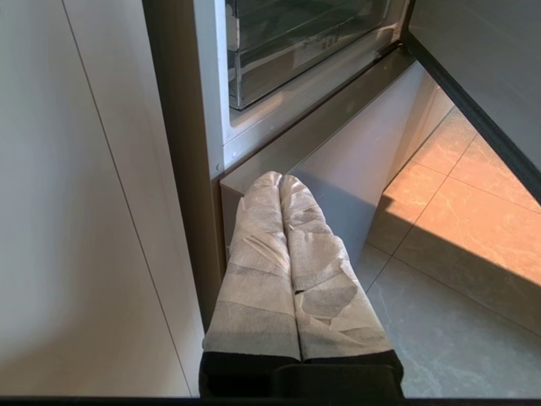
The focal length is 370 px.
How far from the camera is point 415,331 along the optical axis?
3.784ft

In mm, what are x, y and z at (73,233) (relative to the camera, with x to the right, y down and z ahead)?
(-177, 27, 316)

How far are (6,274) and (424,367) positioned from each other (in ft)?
3.650

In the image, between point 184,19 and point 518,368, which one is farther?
point 518,368

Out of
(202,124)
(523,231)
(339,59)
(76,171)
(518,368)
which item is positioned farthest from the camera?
(523,231)

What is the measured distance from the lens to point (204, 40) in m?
0.336

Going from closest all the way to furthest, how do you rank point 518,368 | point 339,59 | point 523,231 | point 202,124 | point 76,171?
point 76,171, point 202,124, point 339,59, point 518,368, point 523,231

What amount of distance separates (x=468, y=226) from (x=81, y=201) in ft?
4.872

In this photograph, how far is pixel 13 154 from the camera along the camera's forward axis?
24.5cm

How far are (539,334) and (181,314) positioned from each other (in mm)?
1166

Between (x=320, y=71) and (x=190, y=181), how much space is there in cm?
27.9

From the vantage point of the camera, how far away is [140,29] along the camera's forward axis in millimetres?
294

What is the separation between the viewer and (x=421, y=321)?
1.179 metres

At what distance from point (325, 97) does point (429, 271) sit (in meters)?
0.943

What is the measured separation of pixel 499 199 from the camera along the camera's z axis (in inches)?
62.19

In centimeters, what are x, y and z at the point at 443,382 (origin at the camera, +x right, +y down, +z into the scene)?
(48.4, 50.7, 105.5)

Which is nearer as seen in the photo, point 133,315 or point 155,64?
point 155,64

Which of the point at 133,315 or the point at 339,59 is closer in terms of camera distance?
the point at 133,315

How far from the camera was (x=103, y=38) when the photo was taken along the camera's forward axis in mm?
268

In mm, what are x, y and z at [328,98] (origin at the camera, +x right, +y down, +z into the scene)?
(92, -171, 608)

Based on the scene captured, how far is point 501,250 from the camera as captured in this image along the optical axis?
139.6cm

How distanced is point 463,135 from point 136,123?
190.2 centimetres

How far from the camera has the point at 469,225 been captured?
1.470 metres
